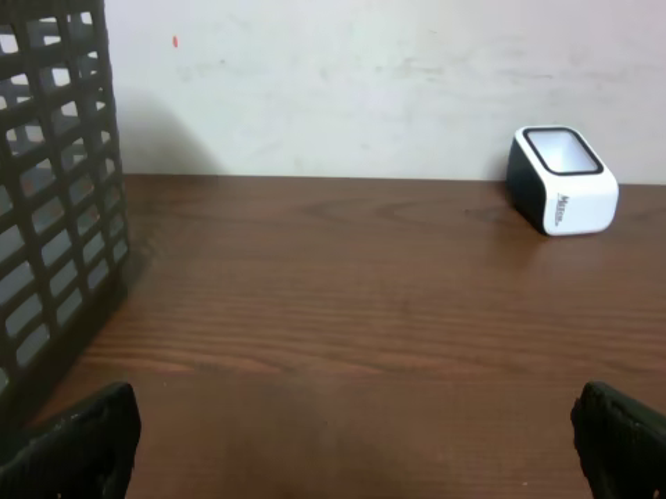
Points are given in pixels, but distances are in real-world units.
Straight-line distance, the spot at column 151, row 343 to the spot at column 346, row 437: 16.8 centimeters.
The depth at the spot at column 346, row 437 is 27.7 centimeters.
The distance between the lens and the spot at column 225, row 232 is 49.1 centimeters.
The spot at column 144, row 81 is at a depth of 54.8 centimeters.
